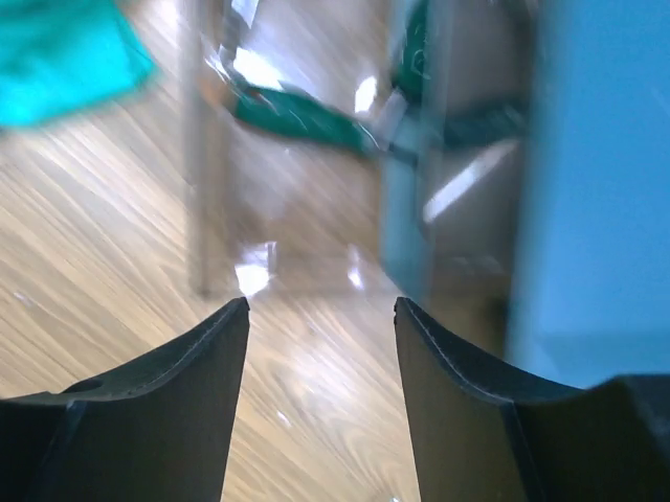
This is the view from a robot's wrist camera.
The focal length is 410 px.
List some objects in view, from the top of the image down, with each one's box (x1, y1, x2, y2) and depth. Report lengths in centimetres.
1. teal cloth: [0, 0, 155, 128], 20.9 cm
2. clear plastic container: [184, 0, 390, 295], 25.2 cm
3. green handled tool: [232, 83, 377, 156], 22.3 cm

